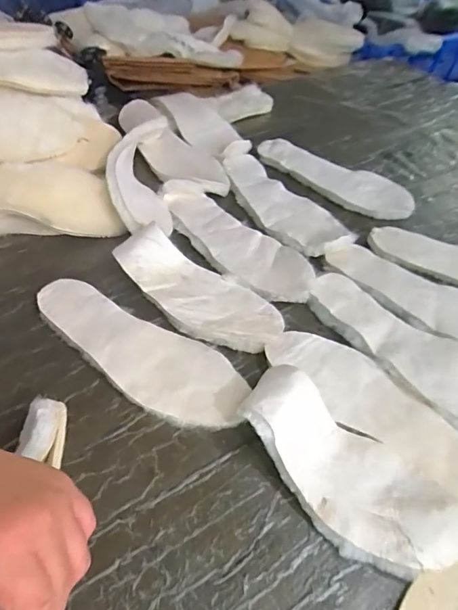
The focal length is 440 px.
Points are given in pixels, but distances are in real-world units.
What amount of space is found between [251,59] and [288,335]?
2.752 ft

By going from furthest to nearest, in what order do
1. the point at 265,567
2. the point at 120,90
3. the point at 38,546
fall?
the point at 120,90, the point at 265,567, the point at 38,546

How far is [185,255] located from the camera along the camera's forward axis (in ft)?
1.873

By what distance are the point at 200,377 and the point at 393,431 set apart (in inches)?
7.82

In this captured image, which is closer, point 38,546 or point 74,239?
point 38,546

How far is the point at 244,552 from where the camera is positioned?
37.0 centimetres

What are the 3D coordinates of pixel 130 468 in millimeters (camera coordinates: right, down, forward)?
(-91, 151, 409)

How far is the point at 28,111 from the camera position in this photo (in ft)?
1.940

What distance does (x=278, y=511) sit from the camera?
15.52 inches

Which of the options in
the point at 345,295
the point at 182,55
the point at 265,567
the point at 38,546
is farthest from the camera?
the point at 182,55

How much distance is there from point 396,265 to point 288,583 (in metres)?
0.413

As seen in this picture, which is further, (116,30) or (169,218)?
(116,30)

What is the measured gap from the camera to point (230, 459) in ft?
1.384

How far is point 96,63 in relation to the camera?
80.6cm

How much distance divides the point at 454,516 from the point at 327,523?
0.346 ft

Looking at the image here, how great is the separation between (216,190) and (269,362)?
315 mm

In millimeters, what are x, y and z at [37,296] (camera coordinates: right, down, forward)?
(-221, -10, 513)

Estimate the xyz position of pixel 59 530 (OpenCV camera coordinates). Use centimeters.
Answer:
(-9.9, 13.2, 25.8)

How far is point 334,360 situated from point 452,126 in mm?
656

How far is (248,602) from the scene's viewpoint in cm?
34.6

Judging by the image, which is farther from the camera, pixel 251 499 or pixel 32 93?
pixel 32 93

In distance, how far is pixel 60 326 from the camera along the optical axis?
49.1 cm

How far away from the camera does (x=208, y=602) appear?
0.344 m
